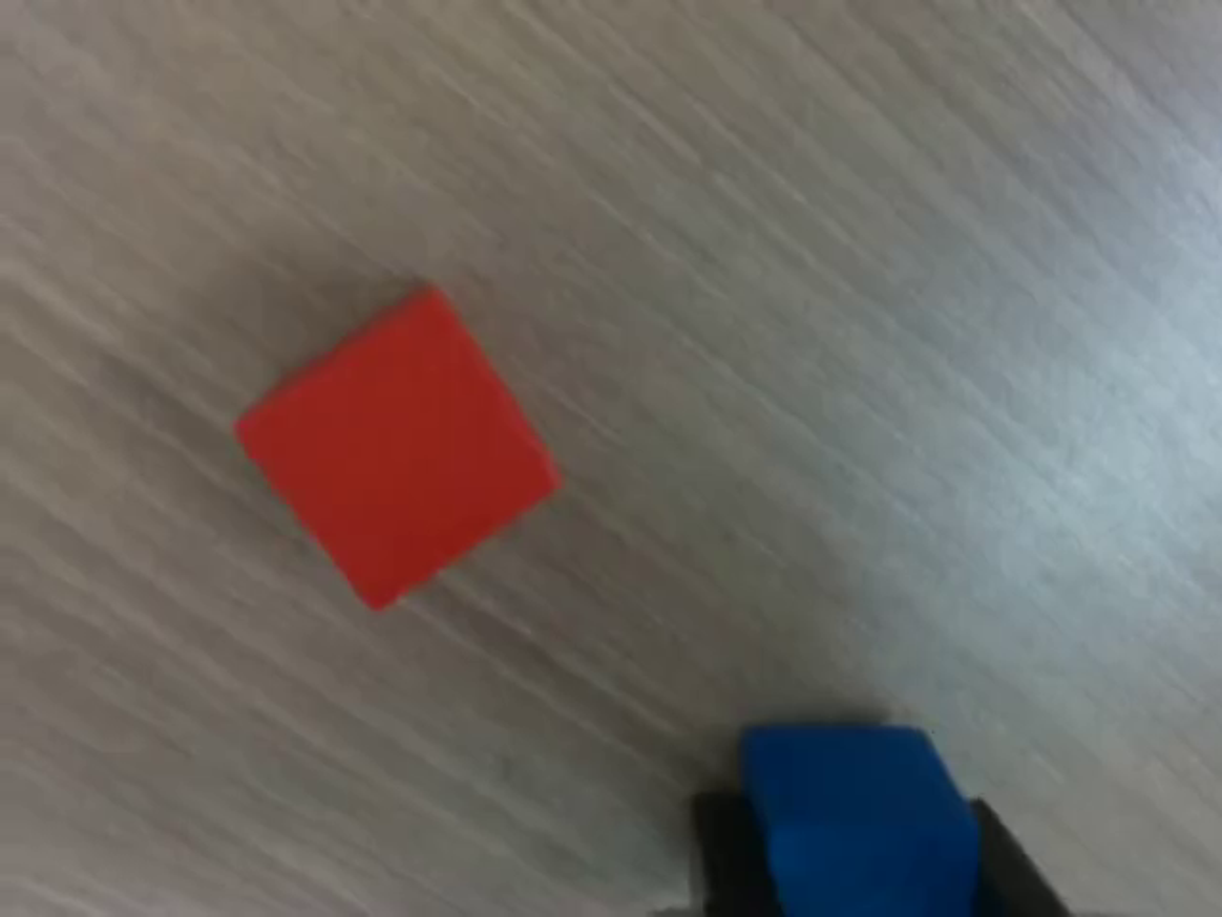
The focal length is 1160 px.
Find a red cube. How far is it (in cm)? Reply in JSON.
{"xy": [396, 444], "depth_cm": 12.1}
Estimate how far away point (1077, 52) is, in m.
0.148
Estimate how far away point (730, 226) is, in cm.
14.7
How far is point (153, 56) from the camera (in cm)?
13.3
